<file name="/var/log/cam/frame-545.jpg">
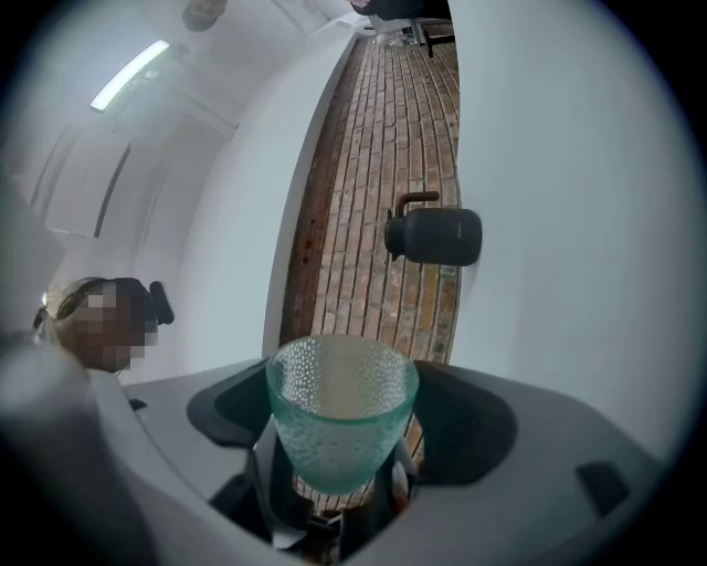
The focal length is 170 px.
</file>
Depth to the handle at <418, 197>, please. It's roughly 37.3 centimetres from the lens.
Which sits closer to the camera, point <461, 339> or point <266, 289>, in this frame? Looks like point <461, 339>.
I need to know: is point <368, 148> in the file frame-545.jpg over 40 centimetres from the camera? yes
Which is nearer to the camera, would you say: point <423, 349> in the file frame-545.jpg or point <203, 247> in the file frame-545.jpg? Going with point <423, 349> in the file frame-545.jpg.
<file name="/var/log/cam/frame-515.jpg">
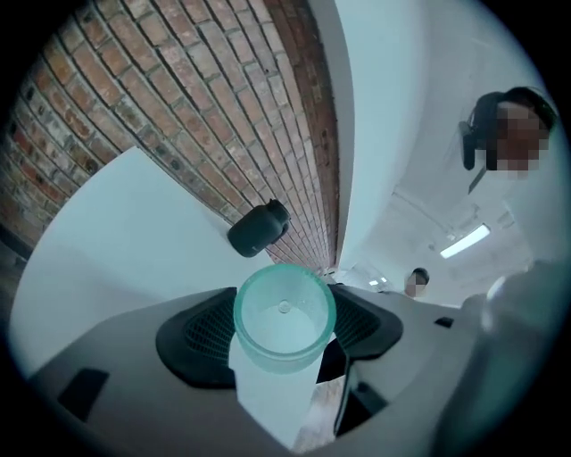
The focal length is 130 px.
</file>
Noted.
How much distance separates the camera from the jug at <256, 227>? The camera is 42.5 centimetres from the jug at <256, 227>.
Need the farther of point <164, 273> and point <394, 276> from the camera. Point <394, 276>, it's more distant.
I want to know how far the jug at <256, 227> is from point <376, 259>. Roughly 339.2 centimetres in a straight line.
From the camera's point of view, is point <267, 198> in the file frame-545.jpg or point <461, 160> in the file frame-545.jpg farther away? Point <267, 198> in the file frame-545.jpg is deeper.
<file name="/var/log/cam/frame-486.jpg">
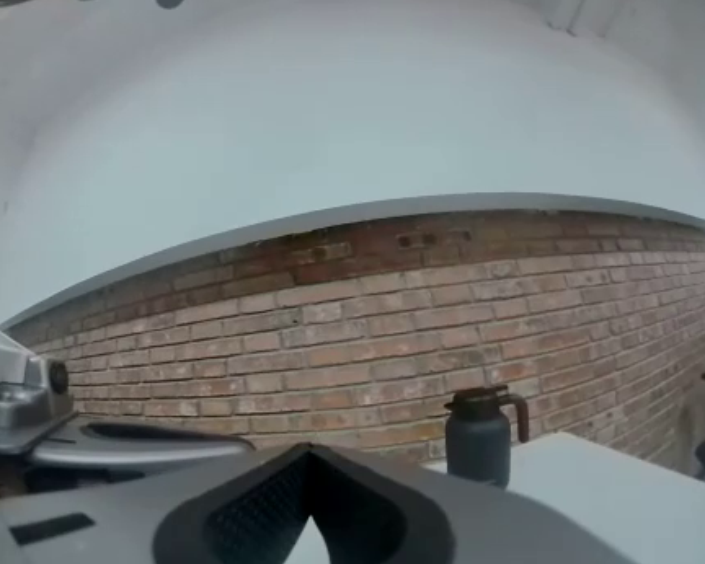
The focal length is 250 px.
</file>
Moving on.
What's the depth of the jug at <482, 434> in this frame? The camera is 38.3 centimetres from the jug at <482, 434>.
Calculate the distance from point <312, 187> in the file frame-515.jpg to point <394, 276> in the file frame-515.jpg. 324.0 centimetres or so.
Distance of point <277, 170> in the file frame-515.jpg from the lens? About 56.3 centimetres from the camera.
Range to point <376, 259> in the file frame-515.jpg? I'd estimate 277.3 centimetres.
